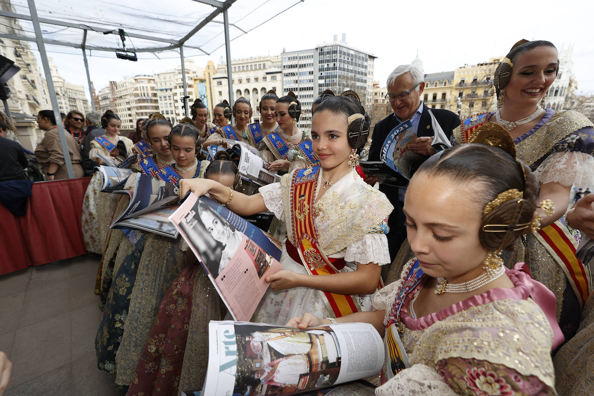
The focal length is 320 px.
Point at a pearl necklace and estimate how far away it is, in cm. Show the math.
Pixel: (470, 283)
Edges: (435, 291), (505, 273)
Apparent size = √((505 − 435)² + (291 − 273)²) = 72 px
Actual size ≈ 12.3 cm
Distance = focal length × actual size / apparent size = 320 × 12.3 / 72 = 54.7 cm
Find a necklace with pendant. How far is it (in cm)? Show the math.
Pixel: (518, 122)
Edges: (499, 124), (540, 114)
Apparent size = √((540 − 499)² + (124 − 114)²) = 42 px
Actual size ≈ 12.1 cm
Distance = focal length × actual size / apparent size = 320 × 12.1 / 42 = 92.2 cm
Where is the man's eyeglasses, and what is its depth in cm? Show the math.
Pixel: (400, 95)
Edges: (386, 100), (420, 83)
Apparent size = √((420 − 386)² + (100 − 83)²) = 38 px
Actual size ≈ 16.6 cm
Distance = focal length × actual size / apparent size = 320 × 16.6 / 38 = 139.8 cm
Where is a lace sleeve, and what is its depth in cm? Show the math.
Pixel: (368, 250)
Edges: (344, 253), (387, 247)
Apparent size = √((387 − 344)² + (253 − 247)²) = 43 px
Actual size ≈ 10.6 cm
Distance = focal length × actual size / apparent size = 320 × 10.6 / 43 = 78.9 cm
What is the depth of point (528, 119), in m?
0.90
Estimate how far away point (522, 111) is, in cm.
90.5
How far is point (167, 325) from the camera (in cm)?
96.7
